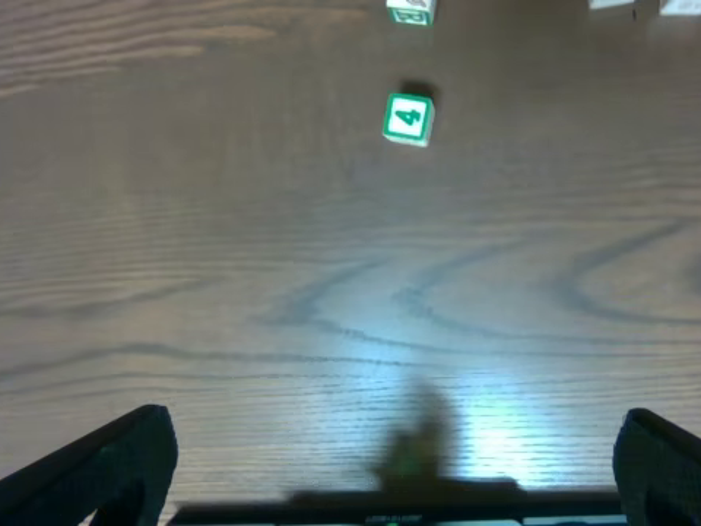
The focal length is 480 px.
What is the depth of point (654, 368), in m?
0.35
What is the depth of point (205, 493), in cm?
42.1
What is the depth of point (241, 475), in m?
0.41
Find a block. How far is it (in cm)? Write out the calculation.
Location: (411, 111)
Endpoints: (404, 144), (413, 95)
Size in the image = sqrt((413 - 404)^2 + (144 - 95)^2) = 50 px
True size ≈ 3.3 cm
Distance = focal length * true size / size in the image = 480 * 3.3 / 50 = 31.7 cm
